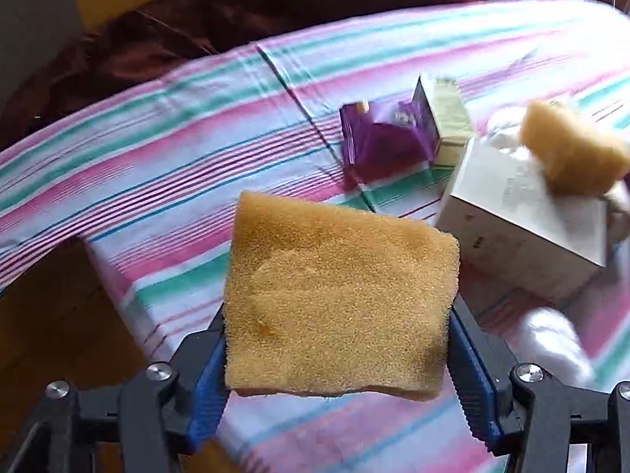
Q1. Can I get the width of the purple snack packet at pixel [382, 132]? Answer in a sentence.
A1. I'd put it at 2.1 in.

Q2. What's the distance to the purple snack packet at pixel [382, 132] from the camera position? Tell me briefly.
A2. 9.4 in.

